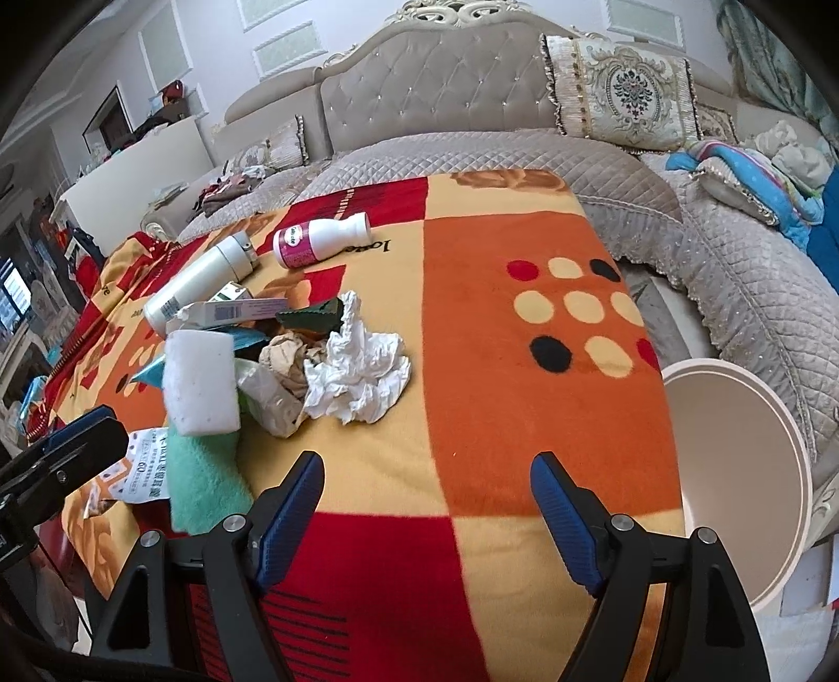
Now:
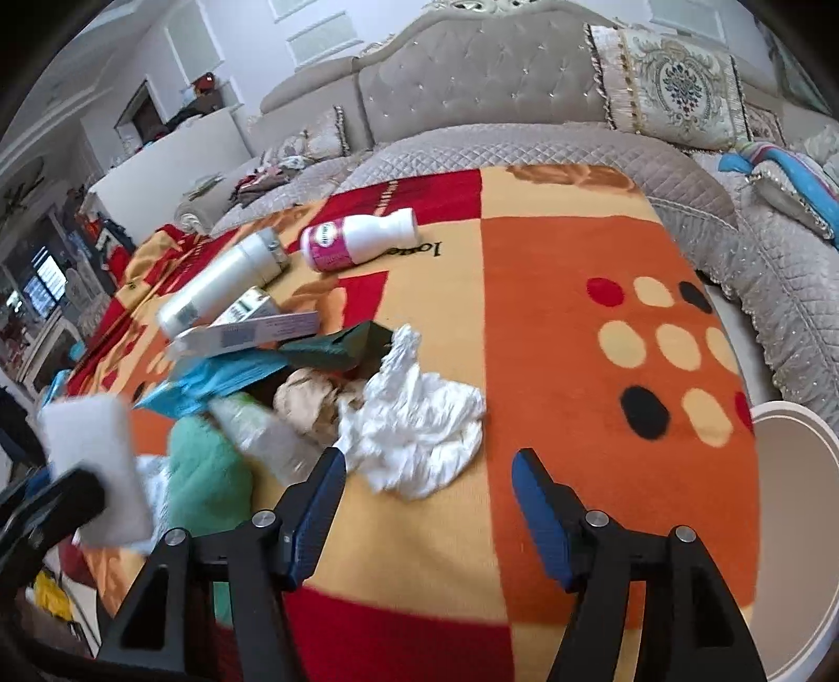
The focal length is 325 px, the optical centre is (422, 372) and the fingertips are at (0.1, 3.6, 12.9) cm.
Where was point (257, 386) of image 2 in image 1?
[242, 351]
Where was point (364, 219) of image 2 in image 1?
[326, 222]
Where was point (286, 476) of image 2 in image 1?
[270, 410]
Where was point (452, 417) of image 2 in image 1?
[392, 354]
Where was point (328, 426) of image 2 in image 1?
[300, 373]
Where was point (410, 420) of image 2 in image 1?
[366, 364]
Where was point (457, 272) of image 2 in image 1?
[402, 262]
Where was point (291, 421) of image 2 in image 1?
[272, 369]
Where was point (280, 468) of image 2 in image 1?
[265, 402]
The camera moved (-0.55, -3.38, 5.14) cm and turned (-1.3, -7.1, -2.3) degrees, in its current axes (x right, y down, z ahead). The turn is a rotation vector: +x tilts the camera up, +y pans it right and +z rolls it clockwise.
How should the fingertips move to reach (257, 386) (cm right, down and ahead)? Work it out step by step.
Match in image 1: (242, 351)
Lens distortion: too large to triangulate
Depth by eye ≈ 19.2 cm
Right of the camera ≈ -10.8 cm
Down from the camera ≈ 0.9 cm
Offset = (right, down, depth) - fingertips = (-10.8, 0.9, 19.2) - (0.1, 3.6, 12.9) = (-10.9, -2.7, 6.3) cm
Is that point where the fingertips would close? no
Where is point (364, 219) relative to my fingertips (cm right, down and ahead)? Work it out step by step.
Match in image 1: (326, 222)
Lens distortion: too large to triangulate
Depth by eye ≈ 27.2 cm
Right of the camera ≈ -5.3 cm
Down from the camera ≈ -14.2 cm
Offset = (right, down, depth) - fingertips = (-5.3, -14.2, 27.2) - (0.1, 3.6, 12.9) = (-5.4, -17.8, 14.3) cm
Is that point where the fingertips would close? no
